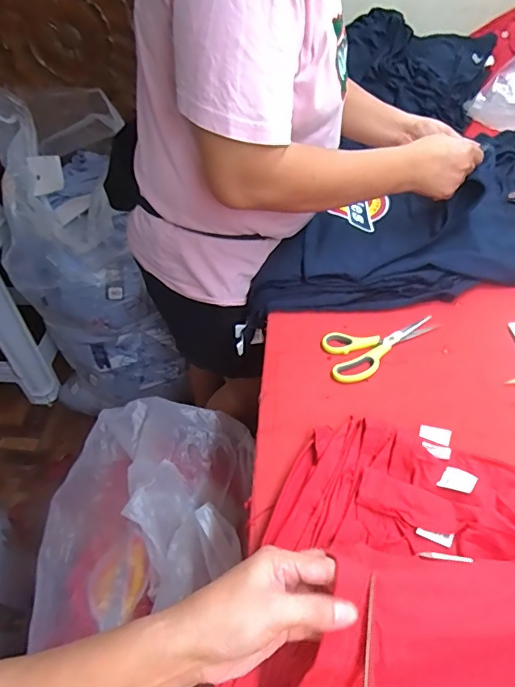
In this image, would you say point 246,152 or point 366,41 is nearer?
point 246,152

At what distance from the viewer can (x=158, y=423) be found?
784mm

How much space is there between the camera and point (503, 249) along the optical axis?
75.8 centimetres

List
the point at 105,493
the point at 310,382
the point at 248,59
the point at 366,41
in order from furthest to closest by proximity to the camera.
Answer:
1. the point at 366,41
2. the point at 105,493
3. the point at 310,382
4. the point at 248,59

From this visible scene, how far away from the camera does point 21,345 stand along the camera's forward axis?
5.112 ft

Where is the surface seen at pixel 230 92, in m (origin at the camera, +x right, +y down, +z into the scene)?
(-0.030, -0.279, 0.522)

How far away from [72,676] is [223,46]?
1.869 ft

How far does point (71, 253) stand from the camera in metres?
1.204

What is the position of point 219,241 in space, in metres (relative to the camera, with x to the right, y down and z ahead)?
(-0.061, -0.167, 0.766)

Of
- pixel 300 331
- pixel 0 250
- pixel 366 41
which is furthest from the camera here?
pixel 0 250

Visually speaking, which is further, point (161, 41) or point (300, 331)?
point (300, 331)

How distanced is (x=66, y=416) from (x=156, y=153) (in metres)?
1.233

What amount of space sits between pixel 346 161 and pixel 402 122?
0.245m

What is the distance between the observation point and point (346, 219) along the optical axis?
857mm

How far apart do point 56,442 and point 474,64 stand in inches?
64.69

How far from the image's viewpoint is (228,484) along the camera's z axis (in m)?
0.781

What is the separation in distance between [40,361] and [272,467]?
4.330 feet

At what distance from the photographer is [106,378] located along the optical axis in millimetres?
1471

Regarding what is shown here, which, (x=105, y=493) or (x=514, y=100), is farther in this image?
(x=514, y=100)

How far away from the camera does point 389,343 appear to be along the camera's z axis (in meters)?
0.672

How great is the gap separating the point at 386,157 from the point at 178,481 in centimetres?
55.7

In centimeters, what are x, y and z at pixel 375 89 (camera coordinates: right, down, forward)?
(29.4, -63.5, 116.6)

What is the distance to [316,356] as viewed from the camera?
669 millimetres
